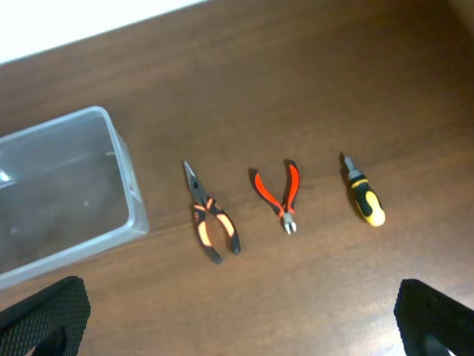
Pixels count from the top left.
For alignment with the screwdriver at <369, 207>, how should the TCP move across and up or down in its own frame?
right 18.2 cm and down 15.8 cm
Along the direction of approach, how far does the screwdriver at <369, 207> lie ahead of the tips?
32.9 cm
